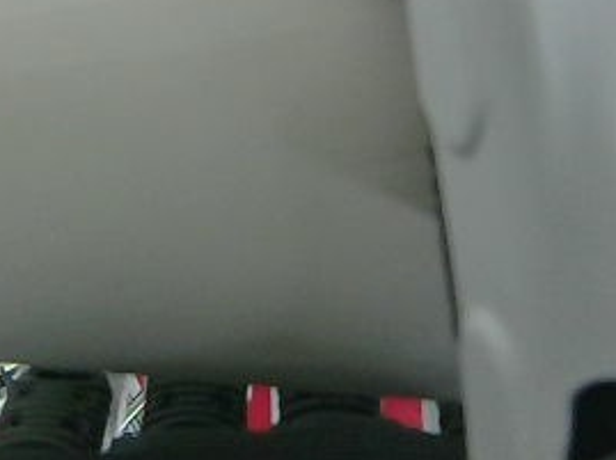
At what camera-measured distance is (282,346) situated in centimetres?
11.6

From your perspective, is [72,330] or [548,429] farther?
[72,330]

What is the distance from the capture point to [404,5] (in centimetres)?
10.0

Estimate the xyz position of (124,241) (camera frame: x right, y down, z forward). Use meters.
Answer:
(-0.019, 0.001, 0.111)

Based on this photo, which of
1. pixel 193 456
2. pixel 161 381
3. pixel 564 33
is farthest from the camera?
pixel 161 381

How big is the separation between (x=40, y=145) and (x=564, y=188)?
5.6 cm

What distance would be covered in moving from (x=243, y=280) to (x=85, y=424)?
3.4 centimetres

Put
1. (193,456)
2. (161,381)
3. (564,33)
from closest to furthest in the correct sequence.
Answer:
(564,33)
(193,456)
(161,381)

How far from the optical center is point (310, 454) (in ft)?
0.34

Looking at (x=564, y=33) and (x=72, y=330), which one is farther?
(x=72, y=330)

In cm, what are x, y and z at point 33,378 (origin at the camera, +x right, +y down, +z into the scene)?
(-3.5, 1.9, 13.7)

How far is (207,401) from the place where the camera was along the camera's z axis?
0.435 feet

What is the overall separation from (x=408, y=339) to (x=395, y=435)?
0.40 inches

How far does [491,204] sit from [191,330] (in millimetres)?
44

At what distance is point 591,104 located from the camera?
7.6 centimetres

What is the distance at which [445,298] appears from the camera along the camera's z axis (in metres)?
0.11

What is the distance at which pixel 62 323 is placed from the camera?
11.9 cm

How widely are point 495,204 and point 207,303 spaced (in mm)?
40

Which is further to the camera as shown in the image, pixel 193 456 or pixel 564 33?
pixel 193 456

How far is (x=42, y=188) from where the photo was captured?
0.363 feet

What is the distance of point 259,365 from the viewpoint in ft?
0.40

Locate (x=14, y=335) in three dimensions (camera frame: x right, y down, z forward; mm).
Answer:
(-34, 12, 123)
